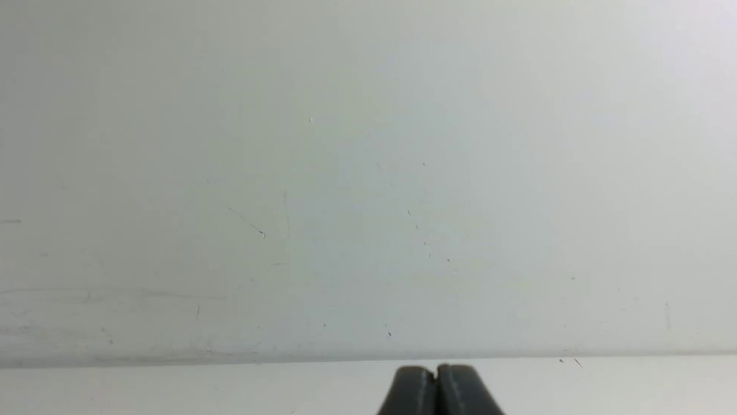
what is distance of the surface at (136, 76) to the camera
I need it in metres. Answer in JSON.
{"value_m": 0.801}
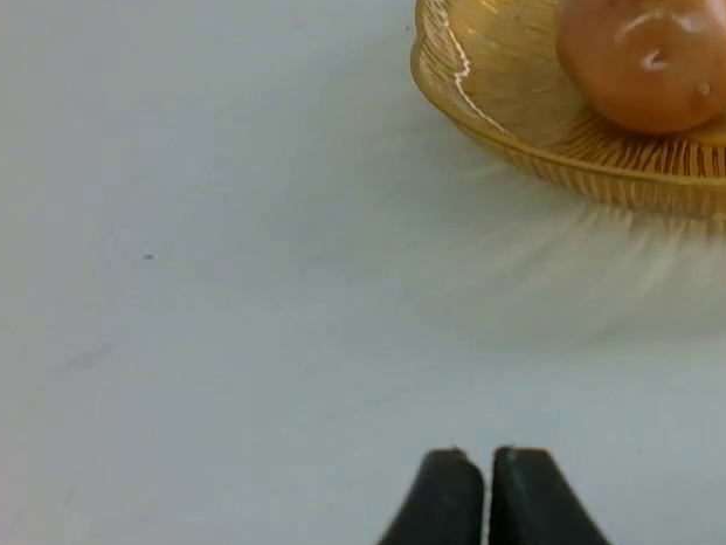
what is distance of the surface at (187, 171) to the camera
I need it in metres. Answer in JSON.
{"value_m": 0.422}
